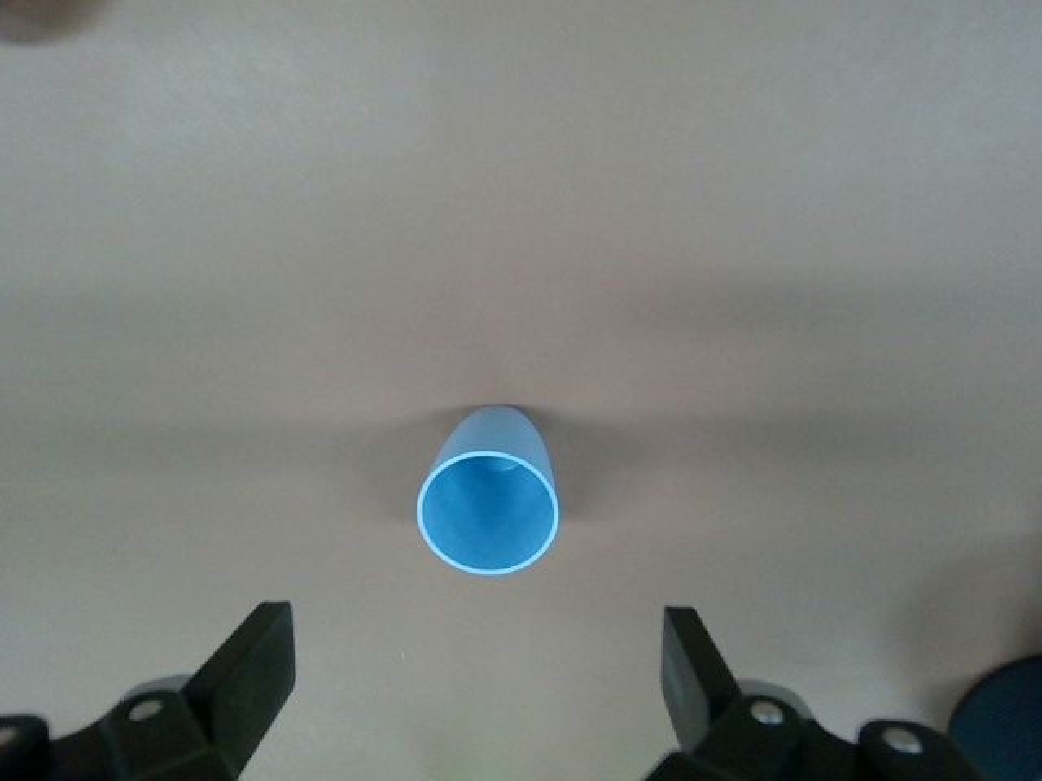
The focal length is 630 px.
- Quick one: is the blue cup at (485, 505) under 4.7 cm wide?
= No
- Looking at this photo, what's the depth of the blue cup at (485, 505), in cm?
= 41.2
